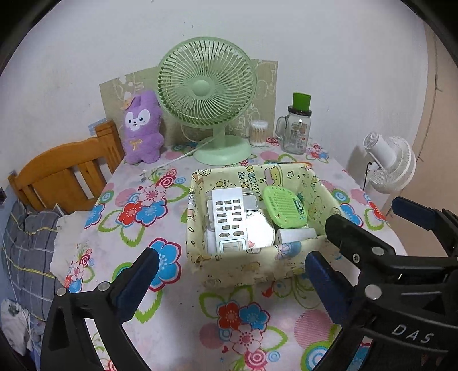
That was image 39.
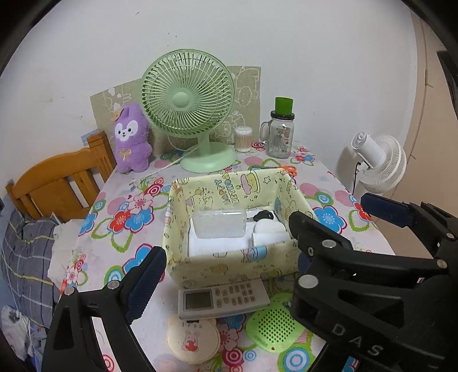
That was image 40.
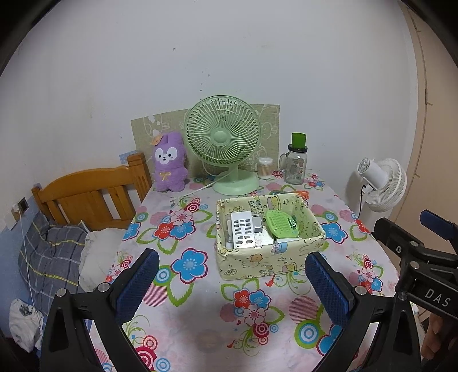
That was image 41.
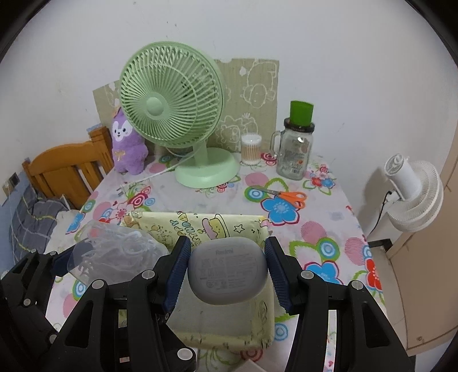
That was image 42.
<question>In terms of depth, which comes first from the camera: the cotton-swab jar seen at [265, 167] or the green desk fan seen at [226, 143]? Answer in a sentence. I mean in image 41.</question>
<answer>Of the cotton-swab jar seen at [265, 167] and the green desk fan seen at [226, 143], the one in front from the camera's view is the green desk fan.</answer>
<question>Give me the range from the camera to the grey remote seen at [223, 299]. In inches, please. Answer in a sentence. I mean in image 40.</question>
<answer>The grey remote seen at [223, 299] lies at roughly 8.0 inches from the camera.</answer>
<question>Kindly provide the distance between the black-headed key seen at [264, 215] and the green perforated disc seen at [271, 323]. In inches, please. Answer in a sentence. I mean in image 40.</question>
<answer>The 3D distance between the black-headed key seen at [264, 215] and the green perforated disc seen at [271, 323] comes to 7.7 inches.</answer>
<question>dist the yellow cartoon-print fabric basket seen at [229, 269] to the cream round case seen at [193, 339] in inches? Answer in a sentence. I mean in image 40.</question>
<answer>The Euclidean distance from the yellow cartoon-print fabric basket seen at [229, 269] to the cream round case seen at [193, 339] measures 4.5 inches.</answer>
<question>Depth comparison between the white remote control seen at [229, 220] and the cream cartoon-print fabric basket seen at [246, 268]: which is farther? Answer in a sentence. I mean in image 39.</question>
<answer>Looking at the white remote control seen at [229, 220] and the cream cartoon-print fabric basket seen at [246, 268], the one further back is the white remote control.</answer>
